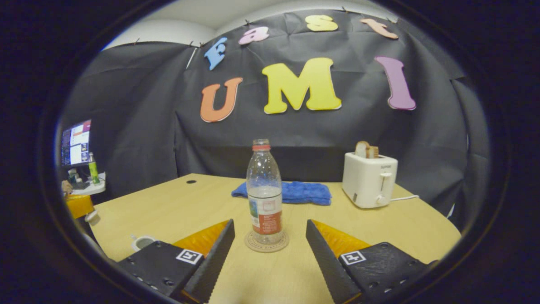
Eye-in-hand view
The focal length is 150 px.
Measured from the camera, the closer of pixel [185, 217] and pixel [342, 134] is pixel [185, 217].
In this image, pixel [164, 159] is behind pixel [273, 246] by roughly seven hundred eight millimetres.
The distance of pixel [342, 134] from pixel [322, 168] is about one hundred eighty-eight millimetres.
